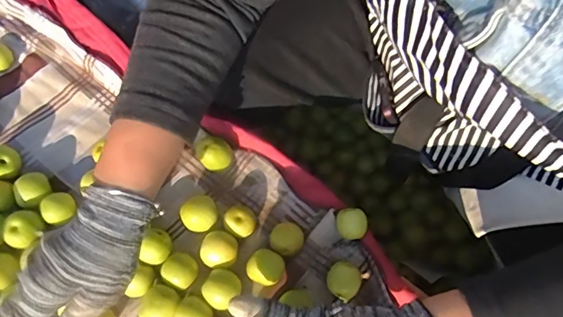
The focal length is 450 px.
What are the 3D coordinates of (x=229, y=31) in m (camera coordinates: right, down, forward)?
(-0.040, -0.099, 0.350)

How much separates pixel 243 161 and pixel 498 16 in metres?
0.303

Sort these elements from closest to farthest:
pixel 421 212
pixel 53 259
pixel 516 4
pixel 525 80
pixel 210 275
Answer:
pixel 516 4 → pixel 525 80 → pixel 53 259 → pixel 210 275 → pixel 421 212

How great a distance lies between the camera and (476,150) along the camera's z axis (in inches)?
17.59

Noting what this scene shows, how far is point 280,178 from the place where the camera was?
0.463m

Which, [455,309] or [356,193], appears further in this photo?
[356,193]

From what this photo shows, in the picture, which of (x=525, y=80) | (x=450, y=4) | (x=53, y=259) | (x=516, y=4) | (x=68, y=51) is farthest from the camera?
(x=68, y=51)

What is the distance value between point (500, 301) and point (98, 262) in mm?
276

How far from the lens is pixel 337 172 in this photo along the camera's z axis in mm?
640

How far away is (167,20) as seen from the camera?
33.2 cm

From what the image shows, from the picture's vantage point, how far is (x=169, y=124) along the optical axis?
32.2 cm

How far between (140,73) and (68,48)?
0.729 feet

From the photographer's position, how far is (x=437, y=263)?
0.581 metres

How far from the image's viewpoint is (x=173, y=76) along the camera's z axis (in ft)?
1.085

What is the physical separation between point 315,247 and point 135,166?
20.1cm

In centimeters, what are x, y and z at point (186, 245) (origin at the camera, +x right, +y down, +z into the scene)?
(-9.1, 8.4, 43.5)

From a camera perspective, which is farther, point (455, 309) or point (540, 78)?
point (455, 309)

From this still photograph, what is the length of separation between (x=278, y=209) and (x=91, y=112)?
0.231 meters

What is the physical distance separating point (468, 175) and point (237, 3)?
0.294 metres

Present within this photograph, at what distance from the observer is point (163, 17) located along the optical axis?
0.332m

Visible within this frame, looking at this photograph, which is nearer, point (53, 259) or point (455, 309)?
point (53, 259)

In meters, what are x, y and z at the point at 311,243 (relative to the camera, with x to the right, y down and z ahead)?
(0.029, 0.082, 0.435)

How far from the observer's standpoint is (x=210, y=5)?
0.337 meters
